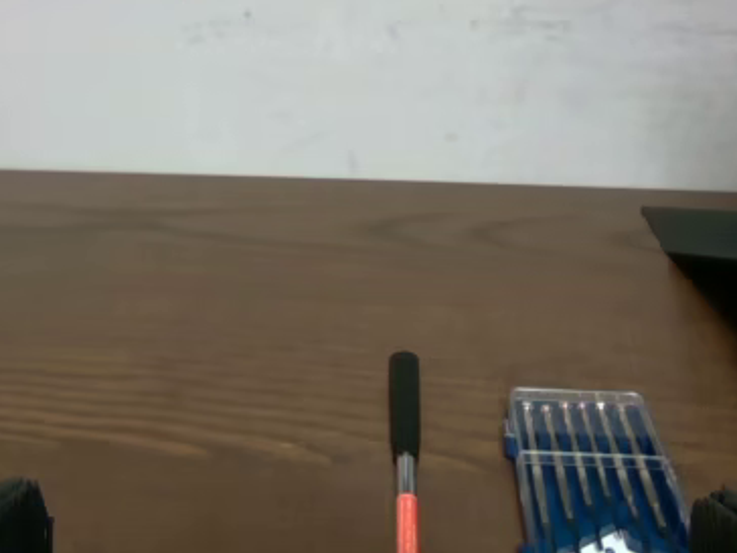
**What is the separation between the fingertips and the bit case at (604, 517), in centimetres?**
22.5

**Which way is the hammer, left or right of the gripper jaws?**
right

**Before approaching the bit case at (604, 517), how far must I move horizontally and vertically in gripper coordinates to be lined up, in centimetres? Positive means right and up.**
[10.1, -14.3]

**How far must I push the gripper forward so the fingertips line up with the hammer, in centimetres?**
23.4

